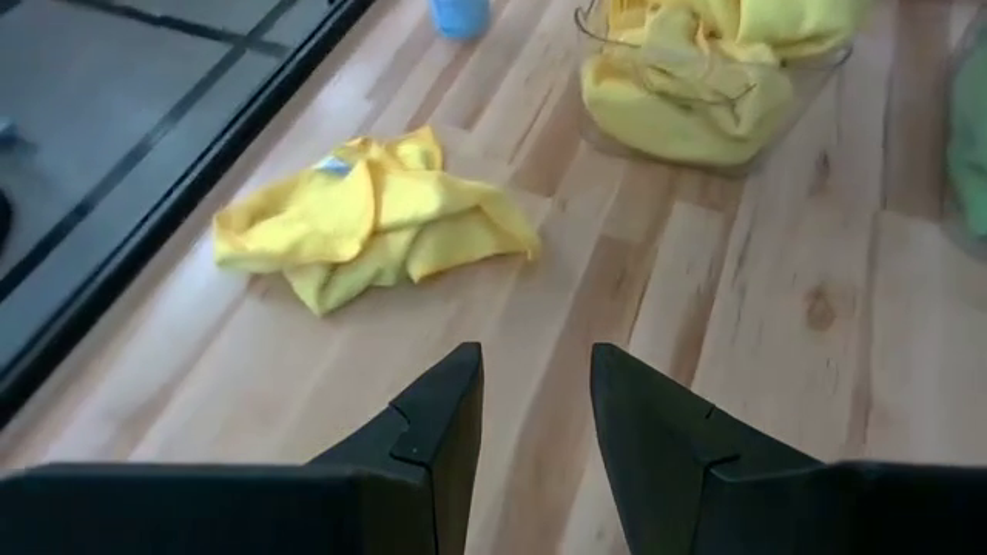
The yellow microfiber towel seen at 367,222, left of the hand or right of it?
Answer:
Left, as far as I can tell.
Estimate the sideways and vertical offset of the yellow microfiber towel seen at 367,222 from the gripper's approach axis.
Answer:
The gripper should go 0.102 m left and 0.026 m down.
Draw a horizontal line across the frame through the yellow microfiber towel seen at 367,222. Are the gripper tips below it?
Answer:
Yes.
